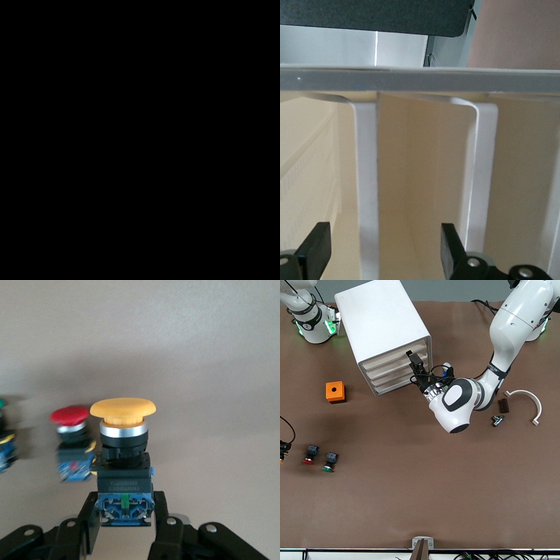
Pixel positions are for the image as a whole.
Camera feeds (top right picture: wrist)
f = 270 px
I need to move sideways to line up with the white drawer lip located at (367, 180), and the move is 0.9 cm to the left.
